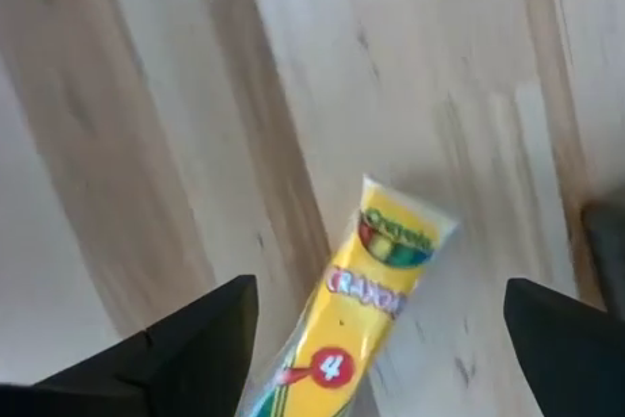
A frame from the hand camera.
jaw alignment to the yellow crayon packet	left by 1 cm, then down by 2 cm
